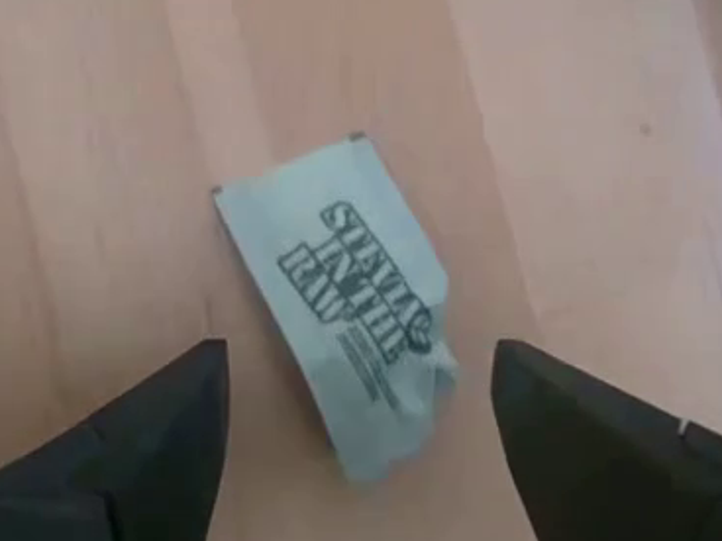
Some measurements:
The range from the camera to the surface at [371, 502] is 0.119 metres.
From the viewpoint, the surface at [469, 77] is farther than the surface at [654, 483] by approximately 0.069 metres.
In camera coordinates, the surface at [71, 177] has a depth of 0.105 metres.
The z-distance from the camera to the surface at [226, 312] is 0.113 metres.
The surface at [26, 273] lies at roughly 0.101 metres from the camera.
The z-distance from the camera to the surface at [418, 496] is 0.123 metres.
